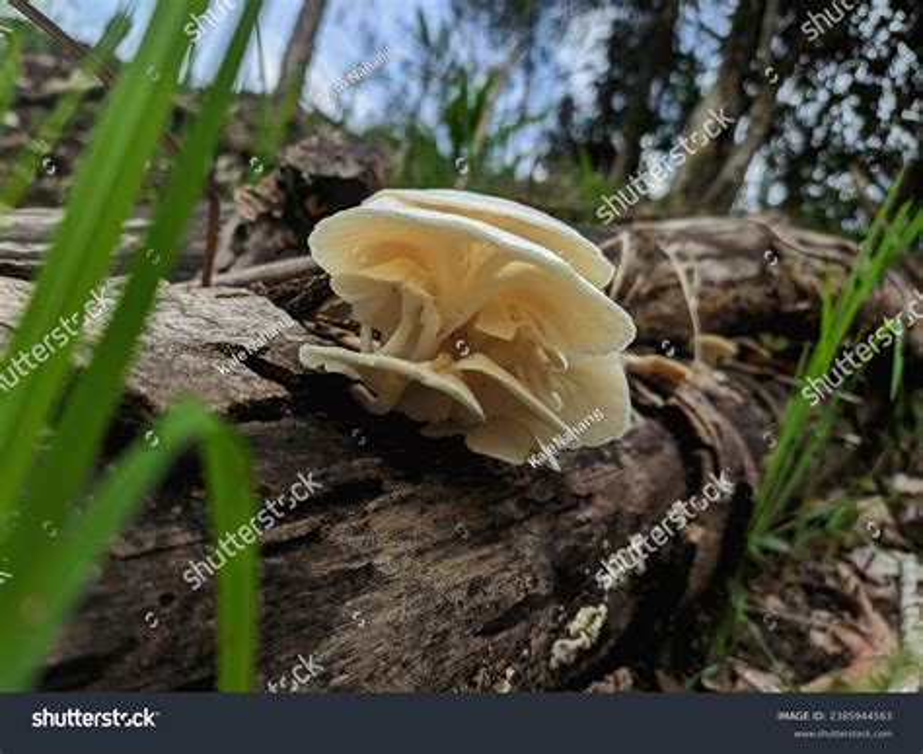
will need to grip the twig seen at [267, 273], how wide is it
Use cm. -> 0.7 centimetres.
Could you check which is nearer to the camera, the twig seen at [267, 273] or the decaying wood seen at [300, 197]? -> The twig.
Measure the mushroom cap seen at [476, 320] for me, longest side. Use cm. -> 10.1 centimetres.
